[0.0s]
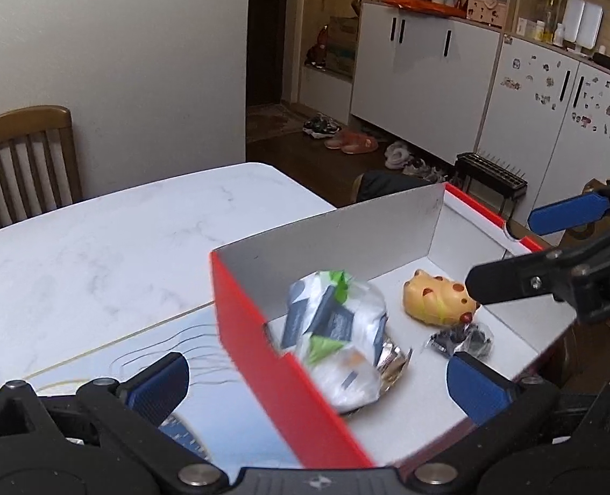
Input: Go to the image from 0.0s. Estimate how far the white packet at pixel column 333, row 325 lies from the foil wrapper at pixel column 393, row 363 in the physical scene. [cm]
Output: 6.5
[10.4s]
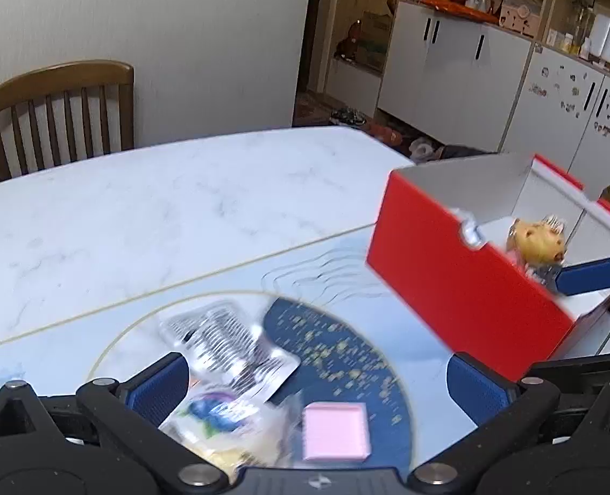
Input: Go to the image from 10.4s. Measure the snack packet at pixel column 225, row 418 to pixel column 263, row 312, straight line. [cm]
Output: 14.0
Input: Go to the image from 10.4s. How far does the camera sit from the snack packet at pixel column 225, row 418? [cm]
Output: 21.6
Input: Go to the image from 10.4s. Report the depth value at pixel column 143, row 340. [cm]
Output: 30.6
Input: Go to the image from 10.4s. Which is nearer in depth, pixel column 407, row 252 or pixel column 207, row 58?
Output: pixel column 407, row 252
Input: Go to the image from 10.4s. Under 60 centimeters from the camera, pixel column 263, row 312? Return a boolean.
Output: True
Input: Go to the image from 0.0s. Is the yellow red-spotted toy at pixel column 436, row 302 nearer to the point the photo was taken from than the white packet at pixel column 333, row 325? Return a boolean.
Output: False
